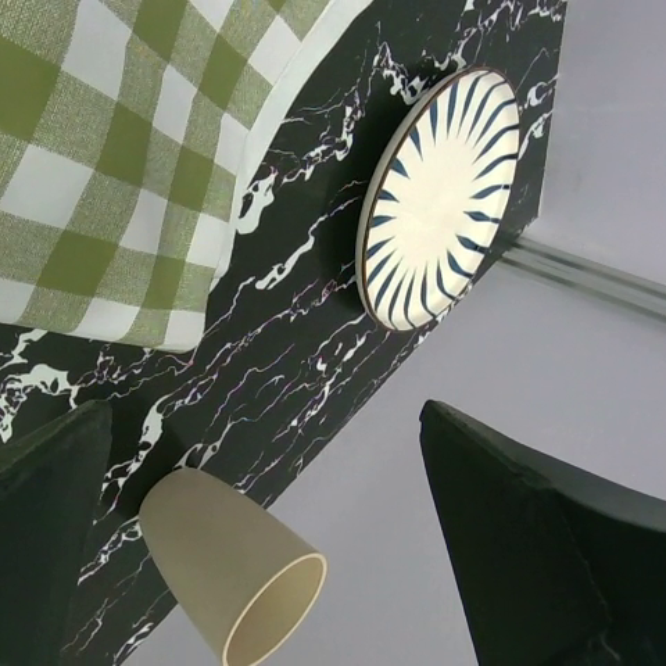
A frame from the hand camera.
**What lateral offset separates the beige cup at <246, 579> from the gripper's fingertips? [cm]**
Left by 1.0 cm

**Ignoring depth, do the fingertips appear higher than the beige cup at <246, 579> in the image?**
Yes

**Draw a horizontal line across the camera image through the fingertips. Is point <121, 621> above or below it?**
Below

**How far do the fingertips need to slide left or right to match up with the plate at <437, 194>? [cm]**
Right by 13.3 cm

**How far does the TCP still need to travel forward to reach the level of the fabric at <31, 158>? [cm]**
About 7.4 cm

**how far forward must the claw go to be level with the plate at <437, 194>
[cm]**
About 27.3 cm

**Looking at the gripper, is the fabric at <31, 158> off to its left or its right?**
Left

